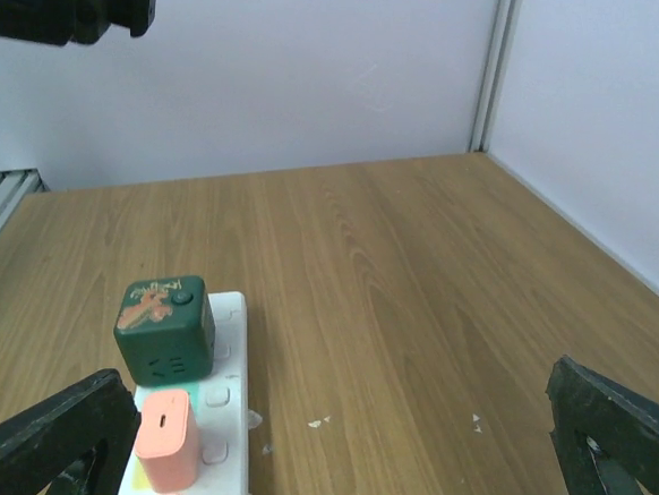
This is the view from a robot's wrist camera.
<question>Farther one, the point at column 111, row 130 or the green cube near column 164, row 327?
[A] the point at column 111, row 130
[B] the green cube near column 164, row 327</question>
<answer>[A] the point at column 111, row 130</answer>
<question>Compare the depth of the pink plug near column 164, row 438 and the point at column 322, row 286. Which is farther?
[A] the point at column 322, row 286
[B] the pink plug near column 164, row 438</question>
<answer>[A] the point at column 322, row 286</answer>
<question>How much is the distance from the pink plug near column 164, row 438 to the green cube near column 164, row 327?
[A] 4 centimeters
[B] 7 centimeters</question>
<answer>[B] 7 centimeters</answer>
<question>Guess how far the point at column 3, row 159 is from the lens.
[A] 65 centimeters
[B] 131 centimeters
[C] 267 centimeters
[D] 541 centimeters</question>
<answer>[A] 65 centimeters</answer>
<question>Let me know the depth of the point at column 574, row 366.
[A] 46 centimeters
[B] 9 centimeters
[C] 26 centimeters
[D] 15 centimeters</question>
<answer>[B] 9 centimeters</answer>
<question>Is the point at column 49, row 104 or the point at column 90, row 486 the nearer one?
[A] the point at column 90, row 486
[B] the point at column 49, row 104</question>
<answer>[A] the point at column 90, row 486</answer>
<question>is the point at column 25, row 169 further away than 160 centimeters from cam
[A] Yes
[B] No</question>
<answer>[B] No</answer>
